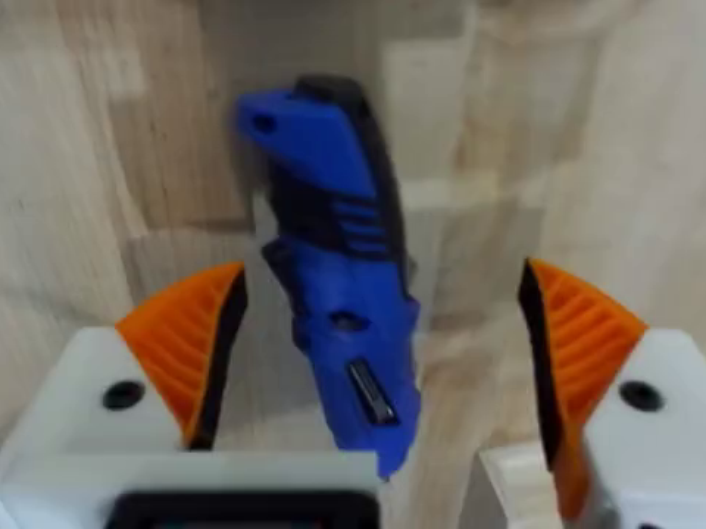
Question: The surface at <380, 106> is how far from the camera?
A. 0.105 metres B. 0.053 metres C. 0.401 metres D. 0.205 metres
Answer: D. 0.205 metres

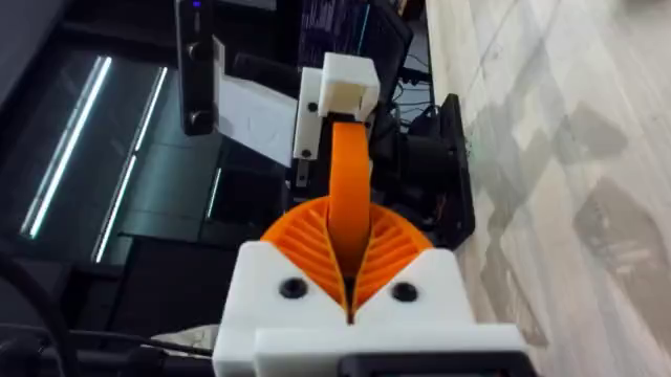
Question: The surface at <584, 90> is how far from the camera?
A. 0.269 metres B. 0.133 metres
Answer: A. 0.269 metres

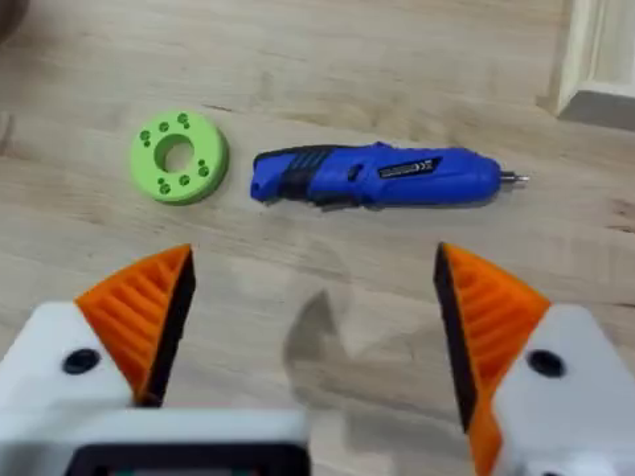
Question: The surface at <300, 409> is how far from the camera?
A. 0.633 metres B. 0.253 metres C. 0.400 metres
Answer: C. 0.400 metres

